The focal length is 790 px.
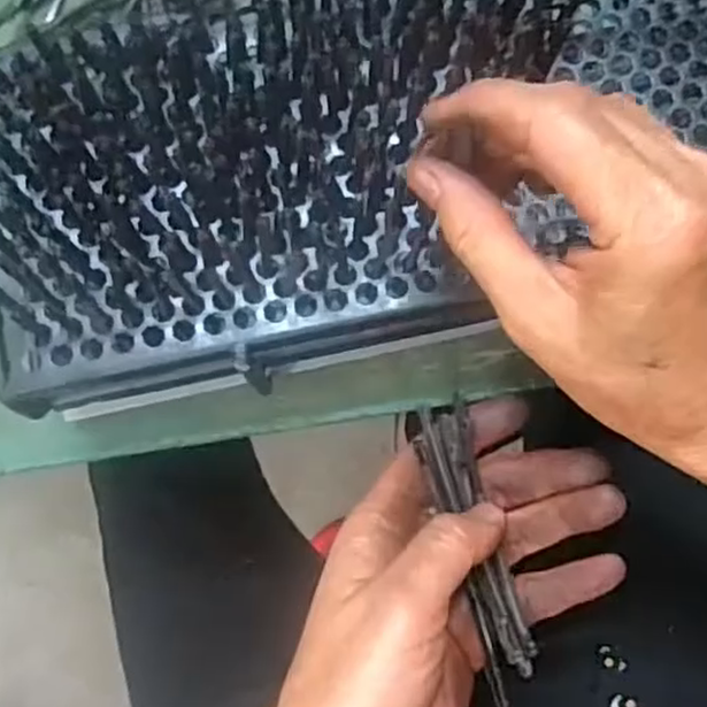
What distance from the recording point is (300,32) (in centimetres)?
40.7

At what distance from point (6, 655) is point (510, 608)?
34.08 inches

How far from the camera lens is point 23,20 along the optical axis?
0.419m

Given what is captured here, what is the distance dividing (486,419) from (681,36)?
0.564ft

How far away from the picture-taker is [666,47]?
0.318 m

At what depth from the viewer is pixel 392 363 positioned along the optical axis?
1.235 feet

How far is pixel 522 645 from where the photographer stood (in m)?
0.280

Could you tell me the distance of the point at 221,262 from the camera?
0.998 feet

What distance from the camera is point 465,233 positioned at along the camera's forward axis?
23.7 centimetres

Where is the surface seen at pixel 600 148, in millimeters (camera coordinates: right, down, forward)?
(62, -50, 200)

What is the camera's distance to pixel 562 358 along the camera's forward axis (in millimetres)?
230

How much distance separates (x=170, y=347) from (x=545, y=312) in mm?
145

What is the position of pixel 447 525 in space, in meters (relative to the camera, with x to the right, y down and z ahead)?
(0.032, 0.058, 0.261)

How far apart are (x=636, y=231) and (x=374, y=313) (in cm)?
12.2

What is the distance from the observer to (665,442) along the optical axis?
234 millimetres

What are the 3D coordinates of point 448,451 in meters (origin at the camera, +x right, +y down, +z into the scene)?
(0.035, 0.036, 0.288)
